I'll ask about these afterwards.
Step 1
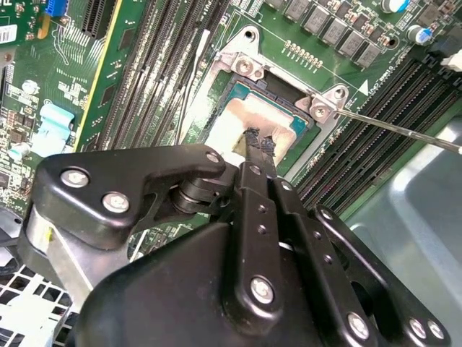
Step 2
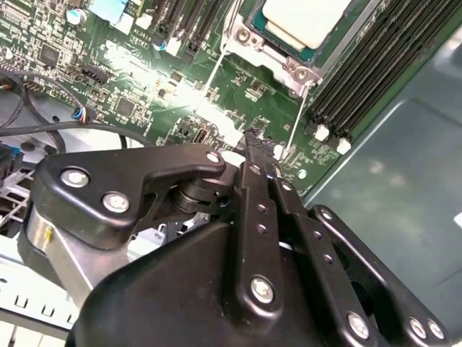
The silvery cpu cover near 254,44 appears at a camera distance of 18.3 centimetres.
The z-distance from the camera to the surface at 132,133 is 21.4 centimetres.
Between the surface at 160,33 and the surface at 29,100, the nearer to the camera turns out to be the surface at 160,33.
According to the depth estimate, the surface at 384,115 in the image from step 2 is 20.5 centimetres from the camera.
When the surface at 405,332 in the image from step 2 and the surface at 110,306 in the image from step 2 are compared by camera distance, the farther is the surface at 405,332 in the image from step 2.
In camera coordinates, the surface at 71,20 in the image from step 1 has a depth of 14.0 centimetres.
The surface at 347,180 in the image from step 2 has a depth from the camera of 21.2 centimetres.
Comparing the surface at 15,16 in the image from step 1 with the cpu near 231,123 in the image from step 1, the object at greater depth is the cpu near 231,123 in the image from step 1.
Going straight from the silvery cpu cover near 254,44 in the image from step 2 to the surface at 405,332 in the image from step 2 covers 16.8 centimetres.
